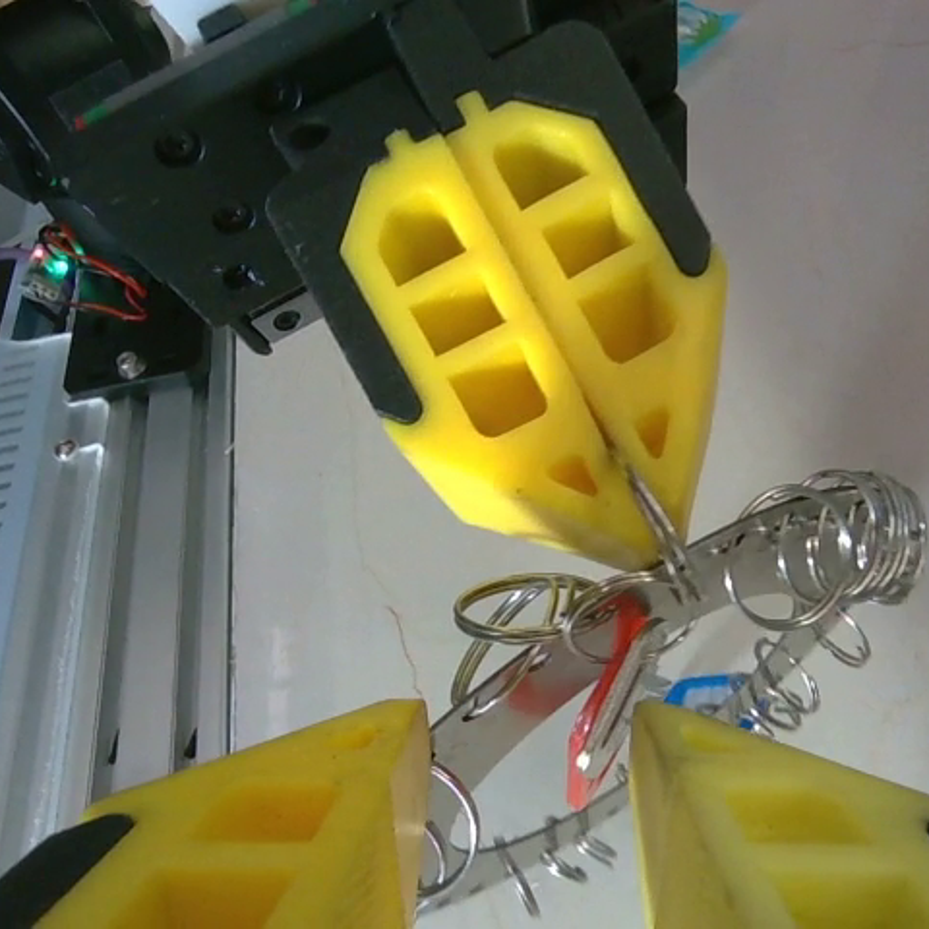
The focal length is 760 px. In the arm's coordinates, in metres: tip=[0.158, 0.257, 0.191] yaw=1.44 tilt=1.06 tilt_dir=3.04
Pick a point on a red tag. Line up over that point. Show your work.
Red tag: pixel (629, 614)
Going straight down, the gripper lands at: (559, 883)
Error right in the image ≈ 0.013 m
Error up in the image ≈ 0.015 m
Image right, in the arm's axes = (cos(yaw), sin(yaw)) = (cos(1.44), sin(1.44)) = (0.130, 0.991)
Image up, in the arm's axes = (-sin(yaw), cos(yaw)) = (-0.991, 0.130)
Move = error right · image right + error up · image up = 0.013 · (0.130, 0.991) + 0.015 · (-0.991, 0.130) = (-0.013, 0.015) m
New position = tip + move = (0.158, 0.257) + (-0.013, 0.015) = (0.145, 0.272) m
Length of the move = √((-0.013)² + 0.015²) = 0.01985 m
Already lined up (within 0.02 m)? 0.01985 < 0.02, so yes
